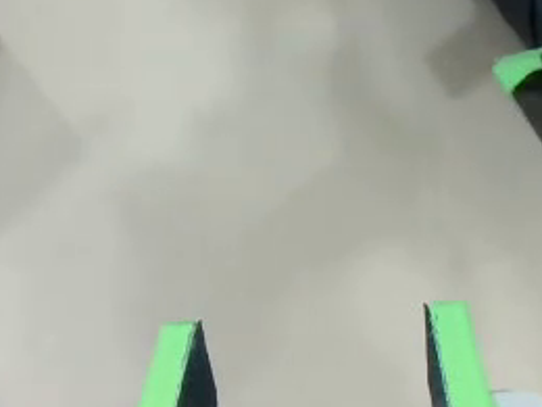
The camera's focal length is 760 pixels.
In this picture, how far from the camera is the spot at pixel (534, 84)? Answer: 24.1 cm
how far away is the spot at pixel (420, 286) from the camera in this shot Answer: 39.8 cm
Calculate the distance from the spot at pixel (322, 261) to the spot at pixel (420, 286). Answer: 5.5 cm
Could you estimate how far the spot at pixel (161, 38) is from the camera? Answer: 37.4 cm
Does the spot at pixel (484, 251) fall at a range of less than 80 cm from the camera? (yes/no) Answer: yes
